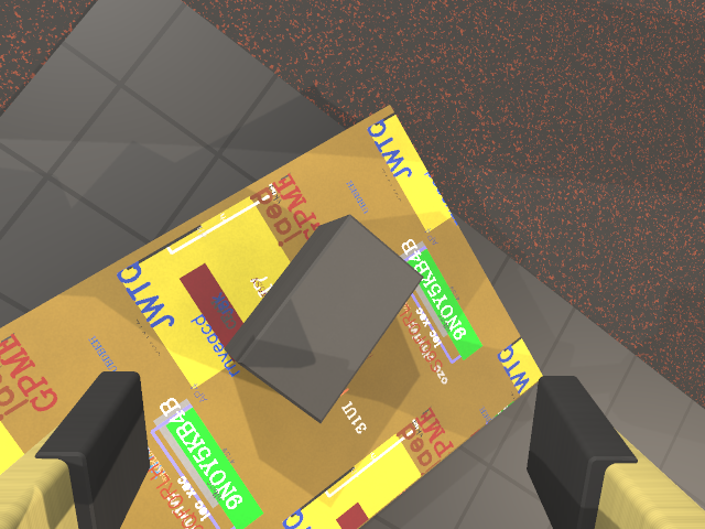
Measured from the camera, the block at (x=324, y=315) is 17.1 cm away.
The z-distance from the camera to the book at (x=234, y=418) is 20.0 cm.
The spot at pixel (x=697, y=293) lies at roughly 29.7 cm from the camera.
The spot at pixel (x=462, y=117) has a depth from the camera of 25.8 cm.
Seen from the camera, the spot at pixel (x=150, y=179) lies at a depth of 21.5 cm.
